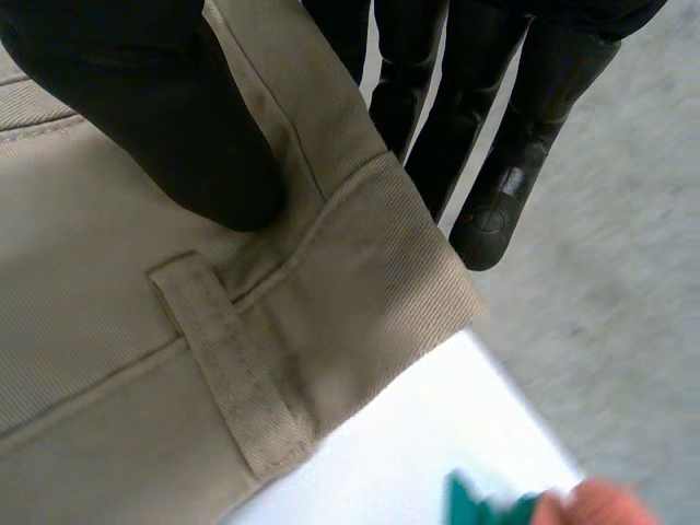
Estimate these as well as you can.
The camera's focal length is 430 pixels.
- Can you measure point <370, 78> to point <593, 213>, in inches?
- 13.5in
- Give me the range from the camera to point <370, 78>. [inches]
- 24.0in
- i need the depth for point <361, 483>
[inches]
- 9.7in
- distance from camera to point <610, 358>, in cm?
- 51.0cm
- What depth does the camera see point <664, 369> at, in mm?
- 487mm
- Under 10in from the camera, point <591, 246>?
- no
